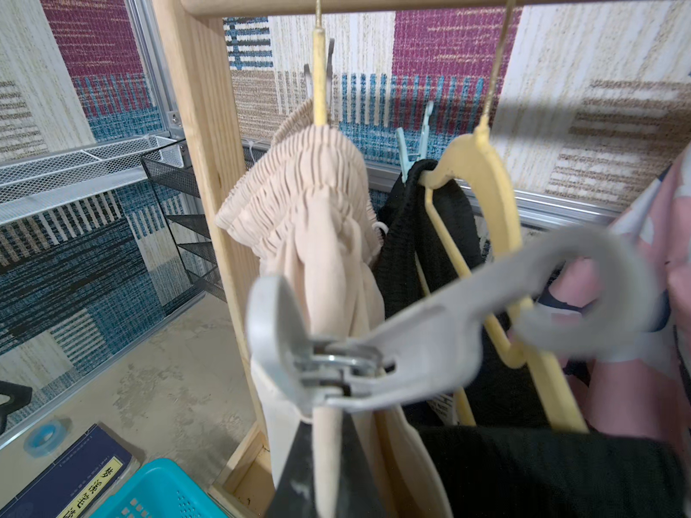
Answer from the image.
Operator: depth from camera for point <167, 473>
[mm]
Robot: Approximately 361 mm.
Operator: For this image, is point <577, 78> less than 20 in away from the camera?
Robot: Yes.
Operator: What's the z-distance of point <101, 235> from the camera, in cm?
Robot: Approximately 58.7 cm.
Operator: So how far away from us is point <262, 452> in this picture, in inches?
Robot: Approximately 18.9 in.
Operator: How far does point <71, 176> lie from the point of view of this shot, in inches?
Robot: Approximately 19.3 in.
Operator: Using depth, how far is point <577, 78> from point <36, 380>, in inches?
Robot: Approximately 38.7 in.
